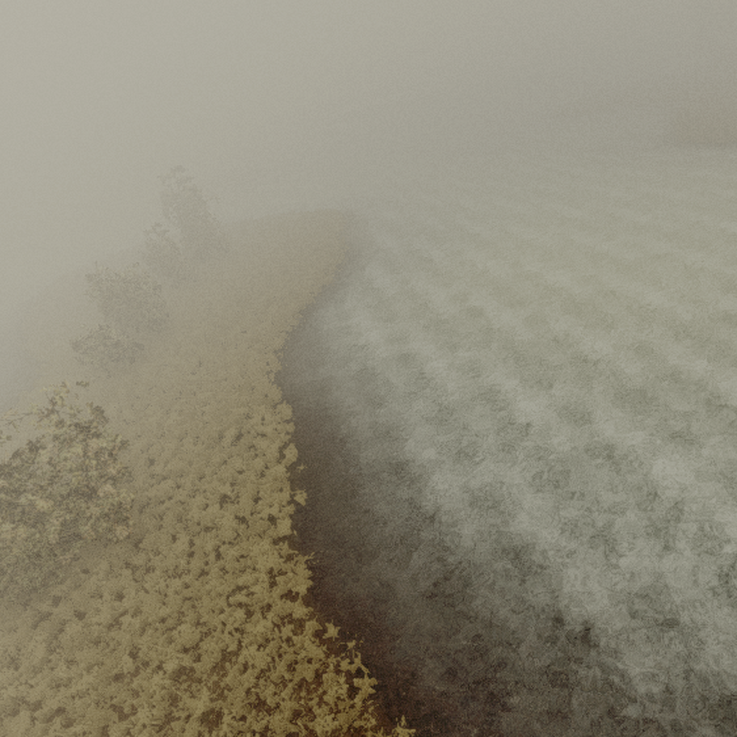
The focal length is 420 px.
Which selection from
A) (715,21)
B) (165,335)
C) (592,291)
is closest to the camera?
(592,291)

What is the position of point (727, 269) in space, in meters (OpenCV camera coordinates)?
(19.03, -5.23, 21.80)

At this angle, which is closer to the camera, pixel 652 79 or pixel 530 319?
pixel 530 319

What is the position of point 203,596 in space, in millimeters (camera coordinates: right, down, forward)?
(-4693, 6524, 11921)

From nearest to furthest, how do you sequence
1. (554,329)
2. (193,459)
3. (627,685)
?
(627,685)
(193,459)
(554,329)

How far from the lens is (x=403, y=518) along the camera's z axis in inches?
527

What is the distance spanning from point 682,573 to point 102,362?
27545 mm

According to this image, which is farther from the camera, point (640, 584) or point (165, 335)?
point (165, 335)

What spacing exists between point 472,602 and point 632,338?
46.9ft

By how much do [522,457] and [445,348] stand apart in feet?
26.0

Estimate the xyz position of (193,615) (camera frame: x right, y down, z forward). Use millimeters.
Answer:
(-5017, 7118, 11962)

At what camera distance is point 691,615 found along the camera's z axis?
9.52 meters

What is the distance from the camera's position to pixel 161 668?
1120 cm

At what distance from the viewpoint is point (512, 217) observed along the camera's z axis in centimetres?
3465

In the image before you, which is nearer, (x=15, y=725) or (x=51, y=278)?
(x=15, y=725)
